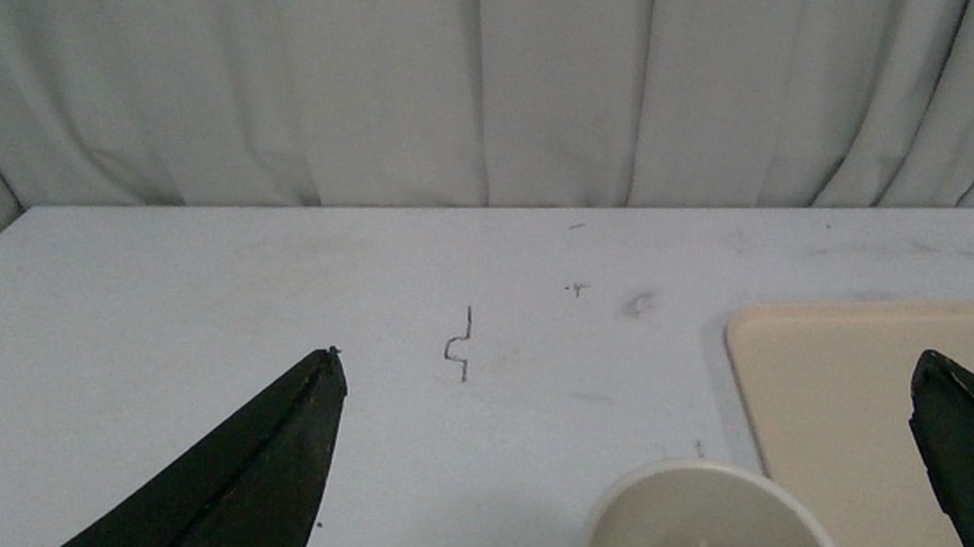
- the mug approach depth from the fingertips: 11.1 centimetres
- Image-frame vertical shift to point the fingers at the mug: down
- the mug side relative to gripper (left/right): right
